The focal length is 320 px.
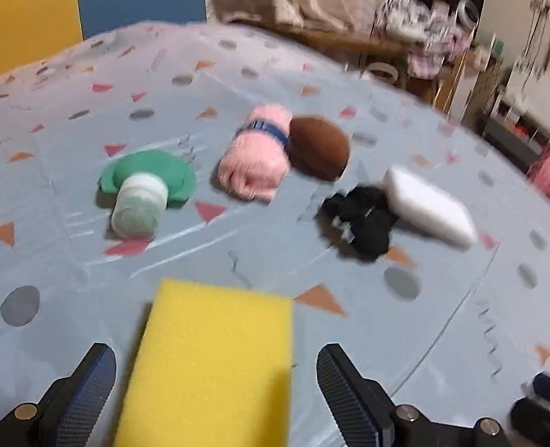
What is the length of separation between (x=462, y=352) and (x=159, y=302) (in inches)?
7.99

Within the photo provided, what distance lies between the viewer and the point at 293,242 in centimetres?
23.4

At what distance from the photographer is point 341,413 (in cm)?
8.9

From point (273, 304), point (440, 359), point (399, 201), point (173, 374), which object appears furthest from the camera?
point (399, 201)

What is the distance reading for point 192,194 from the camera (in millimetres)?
254

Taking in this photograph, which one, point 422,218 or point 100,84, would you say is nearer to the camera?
point 422,218

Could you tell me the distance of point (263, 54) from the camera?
51.4cm

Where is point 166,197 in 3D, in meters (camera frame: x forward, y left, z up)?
(0.218, 0.076, 0.020)

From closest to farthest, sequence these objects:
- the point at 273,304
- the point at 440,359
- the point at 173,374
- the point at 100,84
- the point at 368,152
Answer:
the point at 173,374 → the point at 273,304 → the point at 440,359 → the point at 368,152 → the point at 100,84

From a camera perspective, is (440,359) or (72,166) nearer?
(440,359)

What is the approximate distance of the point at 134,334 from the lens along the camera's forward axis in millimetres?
156

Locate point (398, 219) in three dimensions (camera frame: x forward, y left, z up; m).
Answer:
(0.280, -0.115, 0.006)

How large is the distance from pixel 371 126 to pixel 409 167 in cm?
8.8

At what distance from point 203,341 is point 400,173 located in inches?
9.20

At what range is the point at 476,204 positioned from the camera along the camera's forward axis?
340 mm

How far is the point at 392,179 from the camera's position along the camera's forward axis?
0.27 metres

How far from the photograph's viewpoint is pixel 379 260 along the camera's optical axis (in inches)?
9.36

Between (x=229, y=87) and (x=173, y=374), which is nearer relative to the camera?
(x=173, y=374)

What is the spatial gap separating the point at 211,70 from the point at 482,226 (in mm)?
415

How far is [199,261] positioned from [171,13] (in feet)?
2.84

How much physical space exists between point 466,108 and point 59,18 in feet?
8.37

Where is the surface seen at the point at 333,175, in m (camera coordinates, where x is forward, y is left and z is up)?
(0.292, -0.055, 0.045)

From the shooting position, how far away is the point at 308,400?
5.87 inches
